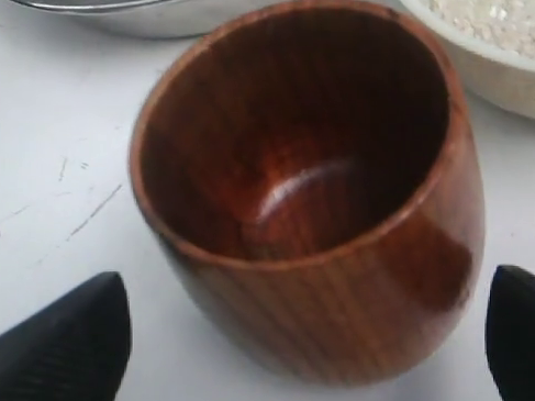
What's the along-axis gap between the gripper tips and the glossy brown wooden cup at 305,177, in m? 0.045 m
